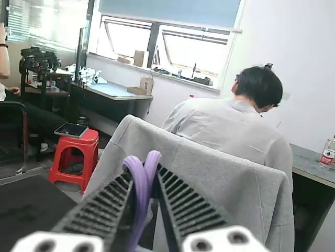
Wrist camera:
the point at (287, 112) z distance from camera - 2.02 meters
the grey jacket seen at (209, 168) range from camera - 0.57 meters
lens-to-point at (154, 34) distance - 2.76 meters
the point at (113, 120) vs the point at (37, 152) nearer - the point at (37, 152)
